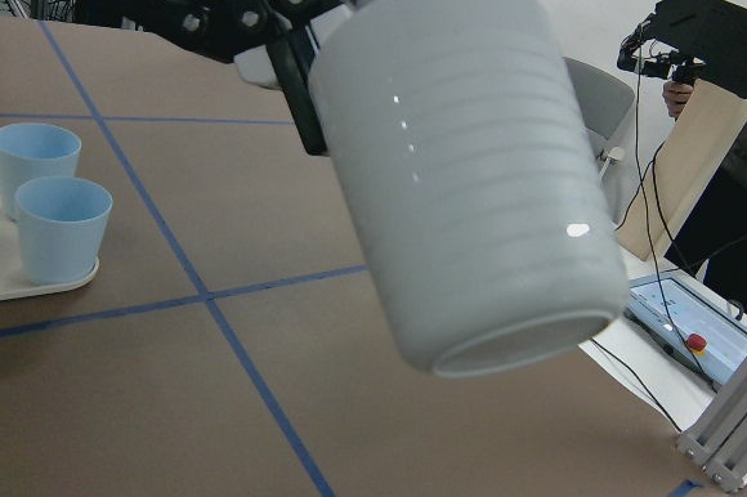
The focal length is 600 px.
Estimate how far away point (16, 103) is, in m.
0.81
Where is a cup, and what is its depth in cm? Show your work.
Location: (61, 210)
Opposite edges: (63, 177), (63, 282)
Span in the image = 282 − 177 = 105 px
Real span ≈ 9.8 cm
Depth = focal length × real span / span in the image = 600 × 9.8 / 105 = 56.0 cm
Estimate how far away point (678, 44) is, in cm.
124.1
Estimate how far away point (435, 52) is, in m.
0.17
